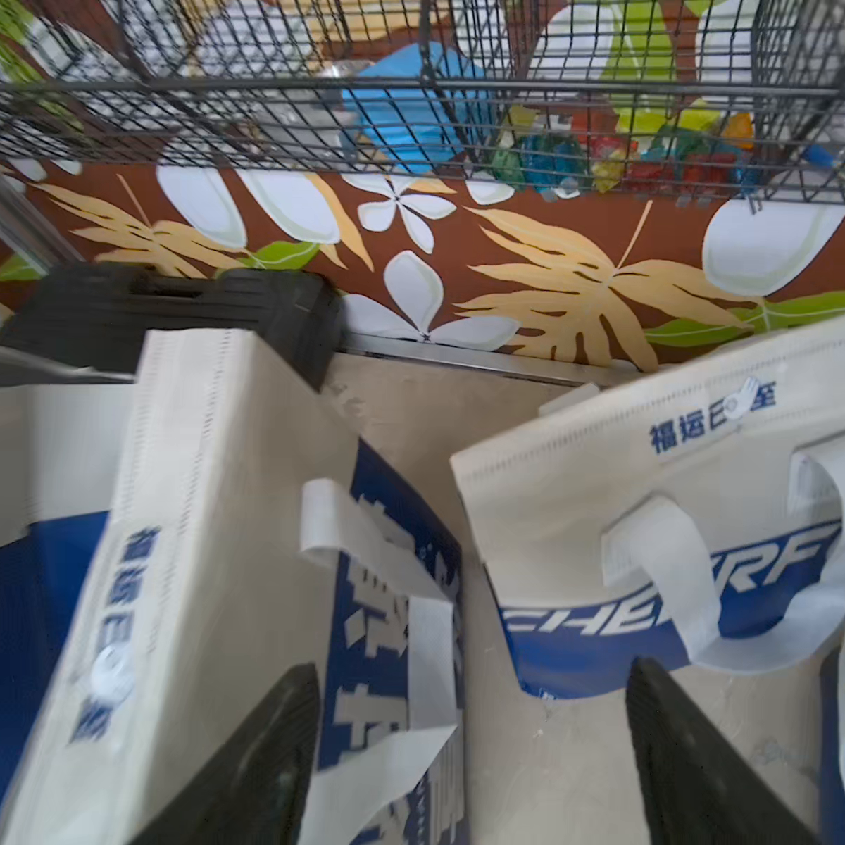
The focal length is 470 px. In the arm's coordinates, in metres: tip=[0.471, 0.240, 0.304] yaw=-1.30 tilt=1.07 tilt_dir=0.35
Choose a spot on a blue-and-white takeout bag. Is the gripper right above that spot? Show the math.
Blue-and-white takeout bag: pixel (686, 512)
Where the gripper would land: (529, 746)
Gap right in the picture ~ 0.072 m
Gap up in the picture ~ 0.063 m
Picture right, in the arm's axes = (cos(yaw), sin(yaw)) = (cos(-1.30), sin(-1.30)) = (0.267, -0.964)
Picture up, in the arm's axes = (-sin(yaw), cos(yaw)) = (0.964, 0.267)
Move = gap right * picture right + gap up * picture up = 0.072 * (0.267, -0.964) + 0.063 * (0.964, 0.267) = (0.080, -0.053) m
New position = tip + move = (0.471, 0.240) + (0.080, -0.053) = (0.551, 0.187) m
Length of the move = sqrt(0.080**2 + (-0.053)**2) = 0.096 m
Lined up (within 0.02 m)? 0.096 >= 0.02, so no
